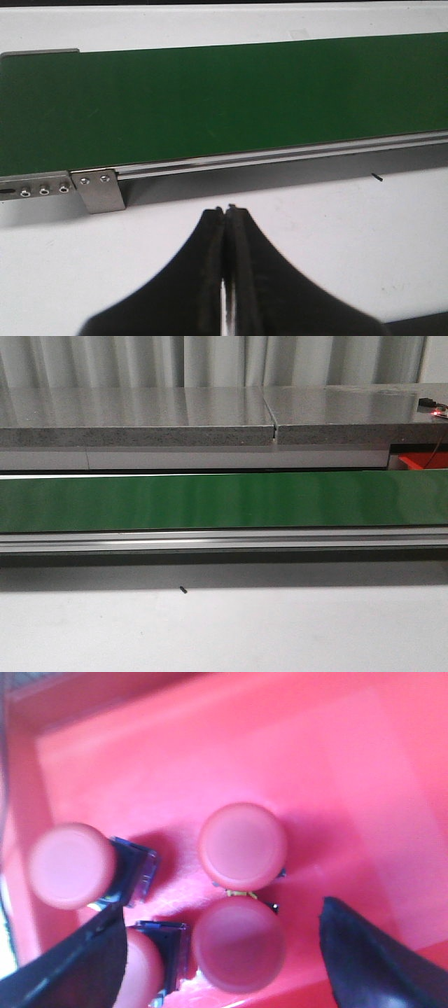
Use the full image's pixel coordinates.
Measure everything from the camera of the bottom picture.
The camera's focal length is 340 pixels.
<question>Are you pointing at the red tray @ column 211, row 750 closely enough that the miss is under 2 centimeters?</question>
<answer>No.</answer>
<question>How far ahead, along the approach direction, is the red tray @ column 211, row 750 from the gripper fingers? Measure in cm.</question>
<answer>I'd say 14.1 centimeters.</answer>
